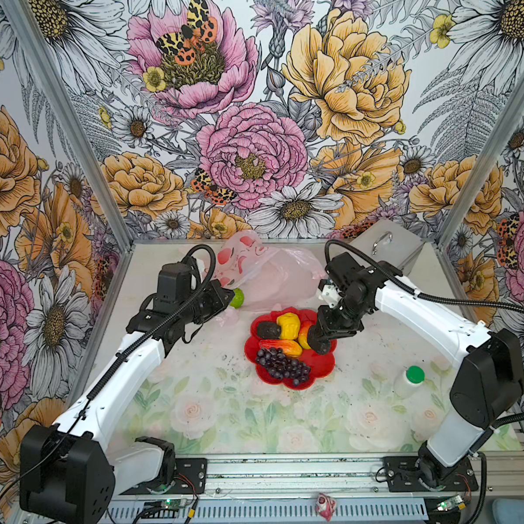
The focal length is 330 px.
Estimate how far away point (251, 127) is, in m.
0.963
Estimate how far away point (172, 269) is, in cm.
62.9
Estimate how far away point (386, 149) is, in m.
1.015
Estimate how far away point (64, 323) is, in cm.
91.1
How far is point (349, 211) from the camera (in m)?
1.190
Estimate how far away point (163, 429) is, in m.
0.818
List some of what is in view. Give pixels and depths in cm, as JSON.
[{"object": "dark purple grapes", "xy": [278, 364], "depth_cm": 87.6}, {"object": "white bottle green cap", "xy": [409, 380], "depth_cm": 80.4}, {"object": "dark avocado", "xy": [267, 330], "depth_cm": 90.9}]
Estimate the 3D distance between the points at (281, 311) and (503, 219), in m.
0.703
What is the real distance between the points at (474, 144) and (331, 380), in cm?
82.5
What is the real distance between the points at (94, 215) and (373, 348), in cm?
96.7
